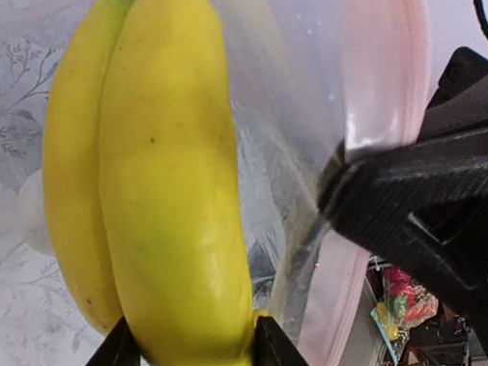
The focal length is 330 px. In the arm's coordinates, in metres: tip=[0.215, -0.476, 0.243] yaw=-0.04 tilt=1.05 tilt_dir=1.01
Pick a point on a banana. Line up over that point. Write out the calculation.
Banana: pixel (170, 199)
Spot straight below the gripper: (26, 297)
Offset right in the picture ≈ -0.033 m (as if seen from straight overhead; perspective puts the point's pixel right of the landing spot)
Offset up in the picture ≈ 0.030 m
Picture right, in the arm's axes = (cos(yaw), sin(yaw)) = (cos(-0.04), sin(-0.04)) = (0.999, -0.040)
Picture up, in the arm's axes = (-sin(yaw), cos(yaw)) = (0.040, 0.999)
Move = offset right × picture right + offset up × picture up = -0.033 × (0.999, -0.040) + 0.030 × (0.040, 0.999) = (-0.032, 0.031) m
New position = tip + move = (0.215, -0.476) + (-0.032, 0.031) = (0.183, -0.445) m
Distance to move = √((-0.032)² + 0.031²) = 0.045 m
Lined up before moving (within 0.02 m)? 0.045 ≥ 0.02, so no
